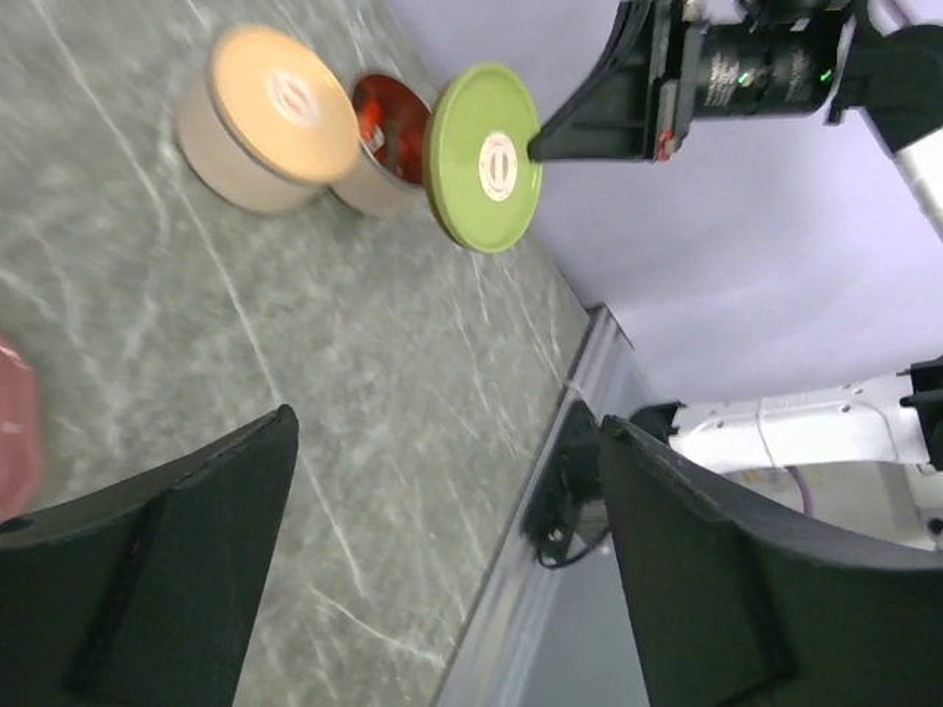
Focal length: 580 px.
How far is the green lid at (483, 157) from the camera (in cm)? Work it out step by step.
Actual size ≈ 11.2 cm
Opposite edges: (483, 65), (483, 252)
Apparent size = 252 - 65 = 187 px
Depth = focal length * actual size / apparent size = 580 * 11.2 / 187 = 34.7 cm
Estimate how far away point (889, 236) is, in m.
0.646
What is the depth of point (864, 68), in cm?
34.5
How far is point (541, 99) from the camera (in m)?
0.694
